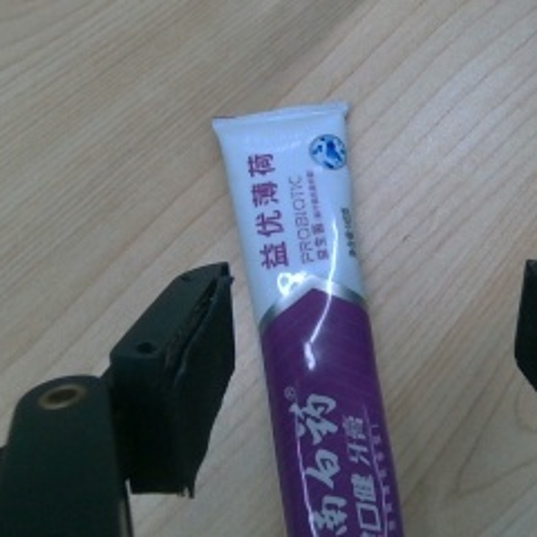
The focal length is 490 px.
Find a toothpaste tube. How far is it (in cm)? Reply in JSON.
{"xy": [283, 144], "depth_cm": 15.5}
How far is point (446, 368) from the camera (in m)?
0.153
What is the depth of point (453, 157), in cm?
16.4
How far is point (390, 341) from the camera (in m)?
0.155
